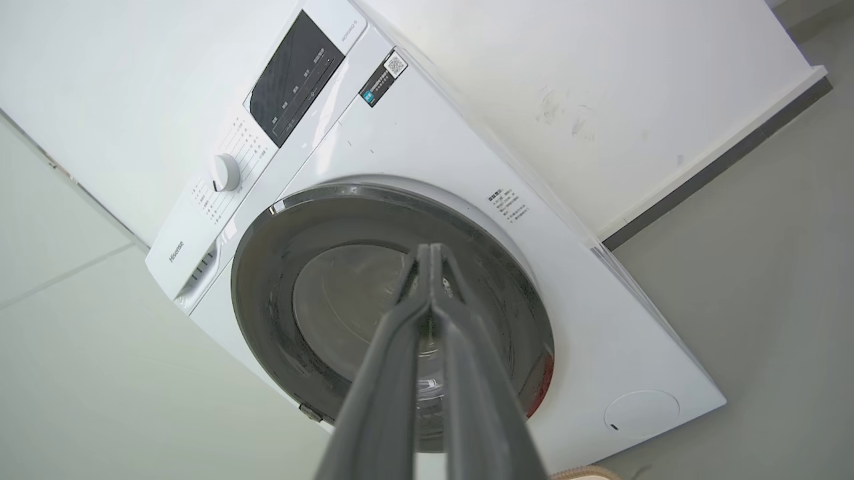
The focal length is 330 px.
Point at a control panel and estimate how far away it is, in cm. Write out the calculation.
Pixel: (293, 76)
Edge pixels: (259, 124), (323, 33)
Apparent size = √((323 - 259)² + (124 - 33)²) = 111 px
Real size ≈ 14.9 cm
Distance from the camera = focal length × real size / apparent size = 330 × 14.9 / 111 = 44.3 cm
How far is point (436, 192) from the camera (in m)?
0.42
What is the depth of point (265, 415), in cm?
120.9
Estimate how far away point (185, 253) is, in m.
0.56
